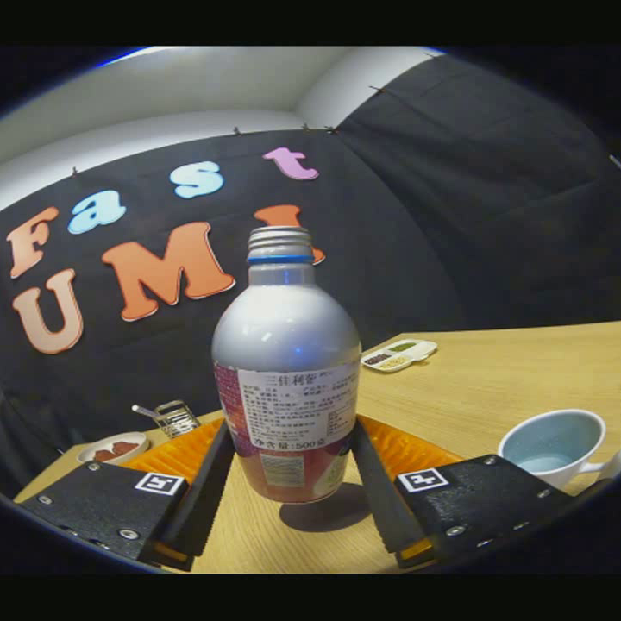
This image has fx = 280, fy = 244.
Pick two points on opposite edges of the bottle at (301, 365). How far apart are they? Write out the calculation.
Physical size ≈ 6.0 cm
Edge pixels: (213, 358), (358, 370)
Apparent size = √((358 - 213)² + (370 - 358)²) = 145 px
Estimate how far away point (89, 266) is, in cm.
66.3
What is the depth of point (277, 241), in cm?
10.9
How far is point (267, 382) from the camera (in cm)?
10.2
